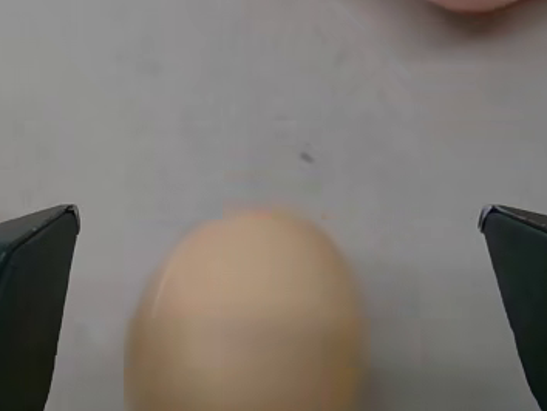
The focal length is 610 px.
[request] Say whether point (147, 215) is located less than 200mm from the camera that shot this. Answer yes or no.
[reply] yes
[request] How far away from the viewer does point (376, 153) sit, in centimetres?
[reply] ~16.4cm
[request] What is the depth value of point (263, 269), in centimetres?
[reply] ~10.5cm
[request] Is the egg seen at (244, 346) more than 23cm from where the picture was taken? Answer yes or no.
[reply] no
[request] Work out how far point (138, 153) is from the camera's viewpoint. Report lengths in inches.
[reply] ~6.6in
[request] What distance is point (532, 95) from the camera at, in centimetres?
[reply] ~17.2cm
